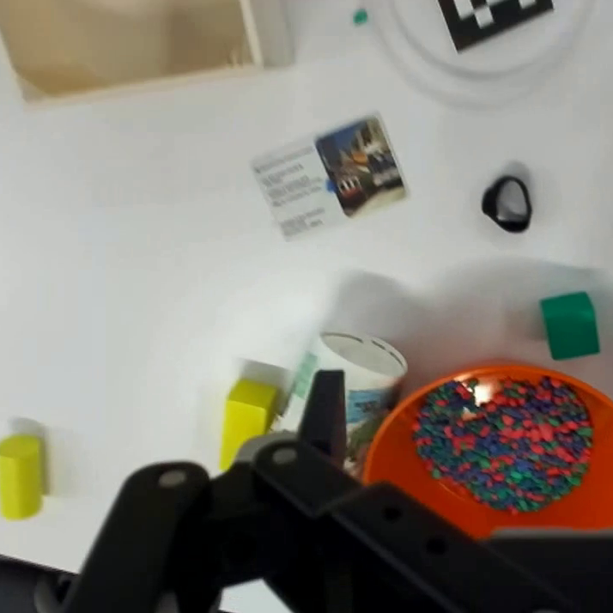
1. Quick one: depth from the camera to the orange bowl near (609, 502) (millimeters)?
Around 422 millimeters
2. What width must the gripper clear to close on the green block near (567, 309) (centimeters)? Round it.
Around 3 centimeters
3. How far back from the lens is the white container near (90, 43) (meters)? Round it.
Around 0.37 meters
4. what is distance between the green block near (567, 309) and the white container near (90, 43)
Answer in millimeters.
Around 324 millimeters
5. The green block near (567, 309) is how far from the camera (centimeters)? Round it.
Around 39 centimeters
